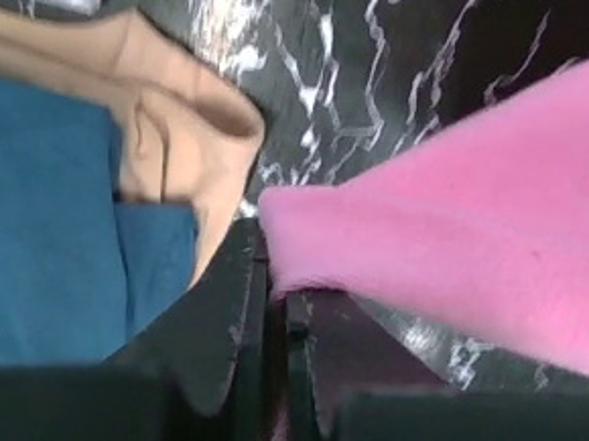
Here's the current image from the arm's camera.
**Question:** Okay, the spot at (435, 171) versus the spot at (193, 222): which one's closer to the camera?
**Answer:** the spot at (435, 171)

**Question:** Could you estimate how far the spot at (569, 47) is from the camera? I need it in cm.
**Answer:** roughly 35.0 cm

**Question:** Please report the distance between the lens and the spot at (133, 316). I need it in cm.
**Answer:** roughly 38.8 cm

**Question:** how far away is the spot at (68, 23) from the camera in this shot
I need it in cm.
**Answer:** roughly 36.9 cm

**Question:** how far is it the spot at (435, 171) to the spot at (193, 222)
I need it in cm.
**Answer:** roughly 25.9 cm

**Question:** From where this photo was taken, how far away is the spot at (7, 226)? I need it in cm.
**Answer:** roughly 35.1 cm

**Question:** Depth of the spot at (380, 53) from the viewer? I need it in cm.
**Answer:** roughly 36.0 cm

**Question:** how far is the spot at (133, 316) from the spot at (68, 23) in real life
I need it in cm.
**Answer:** roughly 14.4 cm

